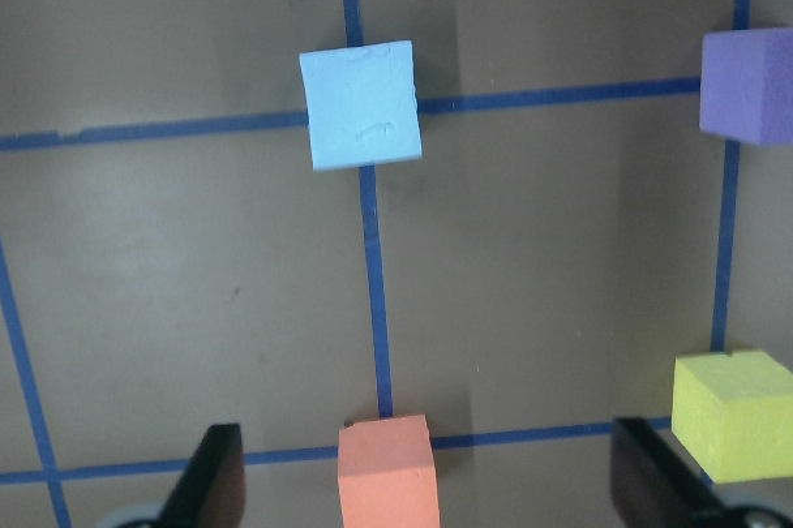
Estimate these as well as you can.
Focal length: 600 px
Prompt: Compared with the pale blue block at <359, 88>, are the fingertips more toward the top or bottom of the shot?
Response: bottom

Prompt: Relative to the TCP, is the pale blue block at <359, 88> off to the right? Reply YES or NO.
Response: NO

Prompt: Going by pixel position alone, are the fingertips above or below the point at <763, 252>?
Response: below

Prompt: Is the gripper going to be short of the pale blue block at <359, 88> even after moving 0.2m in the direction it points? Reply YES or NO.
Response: NO

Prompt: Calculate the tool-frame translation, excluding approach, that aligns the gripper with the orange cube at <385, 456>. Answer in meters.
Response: left: 0.009; down: 0.111

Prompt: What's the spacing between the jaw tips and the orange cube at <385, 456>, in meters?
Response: 0.234

